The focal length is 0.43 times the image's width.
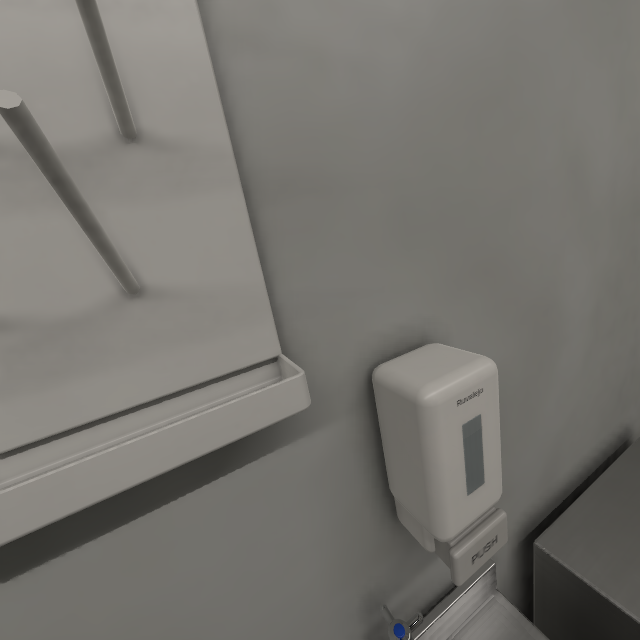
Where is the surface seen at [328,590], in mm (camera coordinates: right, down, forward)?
(11, 342, 365)

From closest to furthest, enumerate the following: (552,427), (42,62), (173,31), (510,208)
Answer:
1. (42,62)
2. (173,31)
3. (510,208)
4. (552,427)

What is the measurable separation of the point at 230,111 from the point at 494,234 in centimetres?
36.4

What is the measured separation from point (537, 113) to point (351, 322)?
1.348 feet

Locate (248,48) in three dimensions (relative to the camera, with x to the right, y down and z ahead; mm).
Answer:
(-59, -222, 236)

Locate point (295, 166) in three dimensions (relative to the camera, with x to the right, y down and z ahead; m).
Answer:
(-0.023, -0.142, 0.268)

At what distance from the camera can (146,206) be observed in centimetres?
21.2

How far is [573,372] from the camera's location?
57.2cm

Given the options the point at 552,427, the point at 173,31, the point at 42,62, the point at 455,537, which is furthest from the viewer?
the point at 552,427

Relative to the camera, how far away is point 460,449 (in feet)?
0.946

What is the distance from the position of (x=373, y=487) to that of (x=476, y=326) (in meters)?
0.264

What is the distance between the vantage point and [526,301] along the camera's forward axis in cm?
46.4

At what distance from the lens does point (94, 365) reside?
0.695 ft

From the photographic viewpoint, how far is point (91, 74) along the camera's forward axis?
188 millimetres

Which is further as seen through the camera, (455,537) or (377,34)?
(455,537)

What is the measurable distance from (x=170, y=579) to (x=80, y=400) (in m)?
0.199

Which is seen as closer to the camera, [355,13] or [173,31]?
[173,31]

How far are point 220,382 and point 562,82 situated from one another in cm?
62.3

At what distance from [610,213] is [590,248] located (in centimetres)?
8.7

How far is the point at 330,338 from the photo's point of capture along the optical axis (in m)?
0.312

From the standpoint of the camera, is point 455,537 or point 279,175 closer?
point 279,175

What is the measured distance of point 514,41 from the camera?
36.8cm

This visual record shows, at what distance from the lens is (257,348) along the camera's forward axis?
0.869ft
